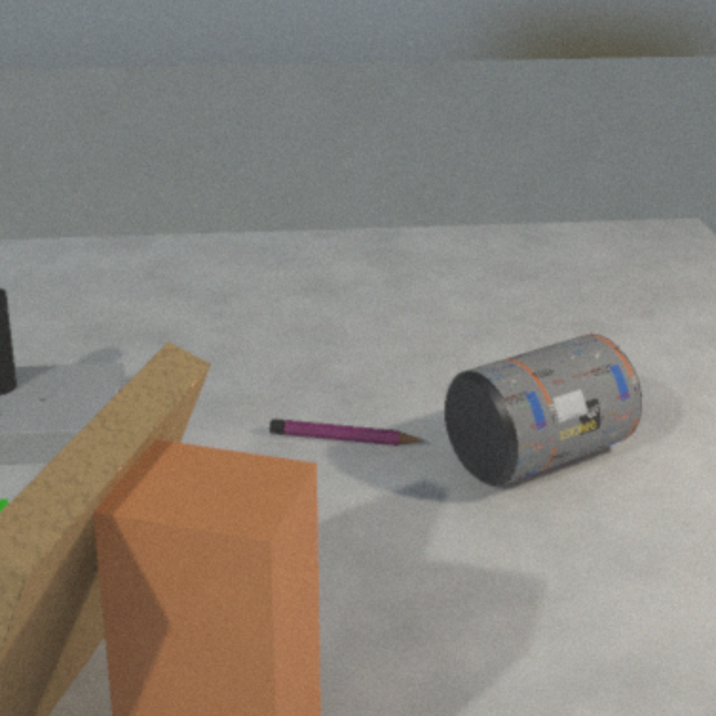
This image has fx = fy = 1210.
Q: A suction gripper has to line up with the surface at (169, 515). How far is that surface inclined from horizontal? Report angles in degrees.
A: 2°
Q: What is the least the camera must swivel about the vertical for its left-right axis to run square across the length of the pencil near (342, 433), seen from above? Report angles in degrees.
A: 79°
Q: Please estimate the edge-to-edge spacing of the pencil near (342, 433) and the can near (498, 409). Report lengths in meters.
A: 0.022 metres
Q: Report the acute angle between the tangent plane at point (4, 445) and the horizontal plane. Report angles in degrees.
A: 90°
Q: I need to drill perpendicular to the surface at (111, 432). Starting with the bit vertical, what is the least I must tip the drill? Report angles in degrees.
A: 22°
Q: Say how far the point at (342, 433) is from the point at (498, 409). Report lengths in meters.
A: 0.128 metres
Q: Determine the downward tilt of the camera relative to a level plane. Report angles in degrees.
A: 27°
